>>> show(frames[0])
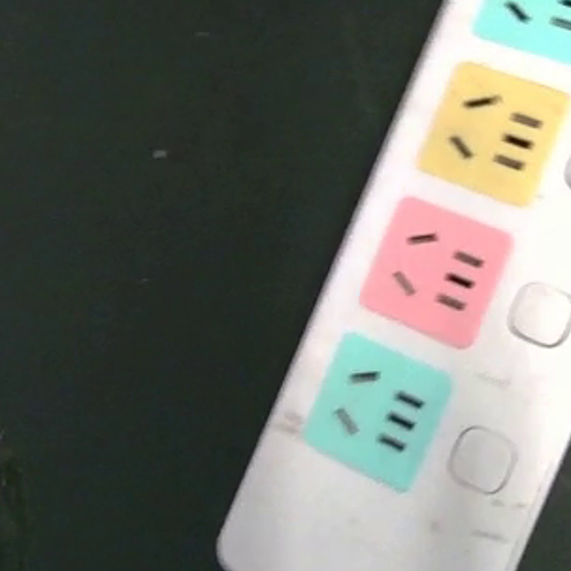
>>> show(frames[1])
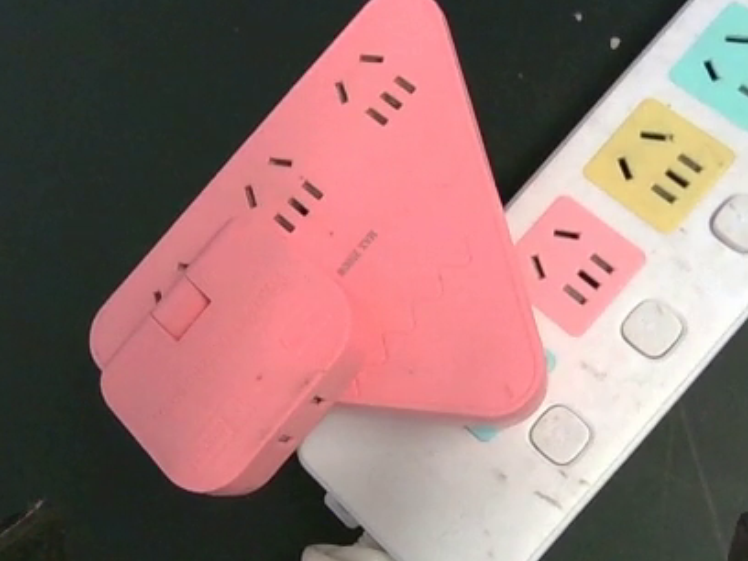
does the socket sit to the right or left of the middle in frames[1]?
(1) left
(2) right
2

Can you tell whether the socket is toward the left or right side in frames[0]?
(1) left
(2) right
2

